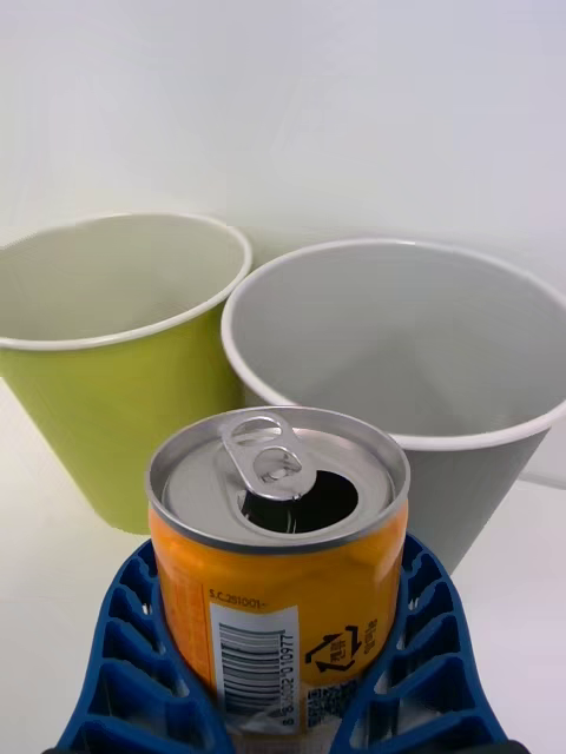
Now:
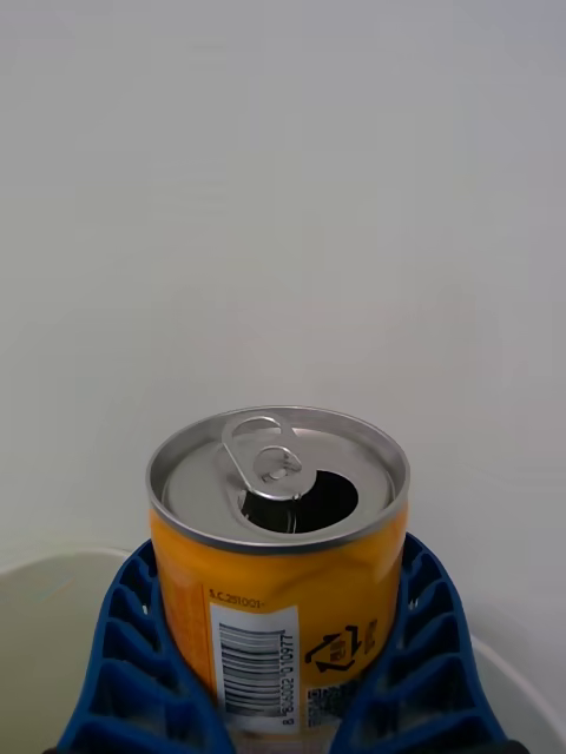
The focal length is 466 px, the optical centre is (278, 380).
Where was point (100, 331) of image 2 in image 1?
out of view
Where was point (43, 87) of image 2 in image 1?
out of view
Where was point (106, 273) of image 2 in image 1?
out of view
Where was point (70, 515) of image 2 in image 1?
[141, 174]
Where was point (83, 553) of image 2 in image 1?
[151, 212]
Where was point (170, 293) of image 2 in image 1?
out of view
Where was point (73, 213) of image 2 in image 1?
out of view
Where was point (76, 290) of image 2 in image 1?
out of view
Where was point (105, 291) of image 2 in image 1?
out of view
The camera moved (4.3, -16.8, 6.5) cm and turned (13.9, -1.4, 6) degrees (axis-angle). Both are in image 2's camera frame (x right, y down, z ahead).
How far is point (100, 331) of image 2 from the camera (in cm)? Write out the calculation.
In image 1: out of view, so can't triangulate
Depth by eye: about 29.5 cm
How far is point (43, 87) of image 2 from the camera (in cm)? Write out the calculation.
In image 1: out of view, so can't triangulate
Depth by eye: about 27.1 cm
